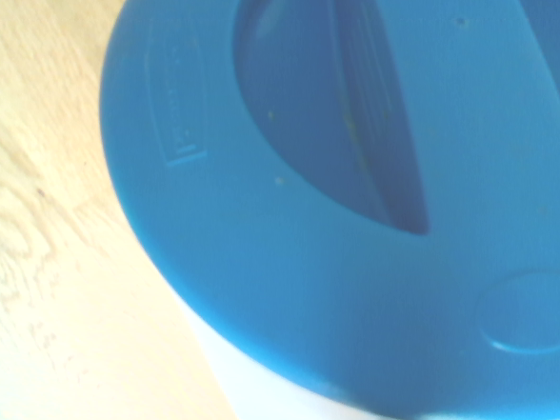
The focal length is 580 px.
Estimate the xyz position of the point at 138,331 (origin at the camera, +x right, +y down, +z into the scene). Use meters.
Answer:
(-0.091, 0.079, 0.378)

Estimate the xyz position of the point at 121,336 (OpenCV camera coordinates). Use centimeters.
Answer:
(-10.2, 8.1, 37.6)

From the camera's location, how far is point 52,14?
295 mm

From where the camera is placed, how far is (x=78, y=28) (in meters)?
0.30

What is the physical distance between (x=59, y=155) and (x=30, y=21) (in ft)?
0.23

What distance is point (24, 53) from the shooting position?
297 mm

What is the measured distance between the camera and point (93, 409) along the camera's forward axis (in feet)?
1.28

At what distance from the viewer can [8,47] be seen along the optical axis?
294 millimetres

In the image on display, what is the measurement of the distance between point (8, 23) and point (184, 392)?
25.8cm

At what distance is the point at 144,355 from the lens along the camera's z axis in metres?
0.39

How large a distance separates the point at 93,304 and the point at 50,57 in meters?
0.15

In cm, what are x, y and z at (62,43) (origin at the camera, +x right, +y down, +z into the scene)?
(-11.2, -8.6, 30.1)

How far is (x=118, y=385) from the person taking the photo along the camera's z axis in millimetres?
389

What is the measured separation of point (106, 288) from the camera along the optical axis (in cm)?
35.9

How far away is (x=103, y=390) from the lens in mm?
387
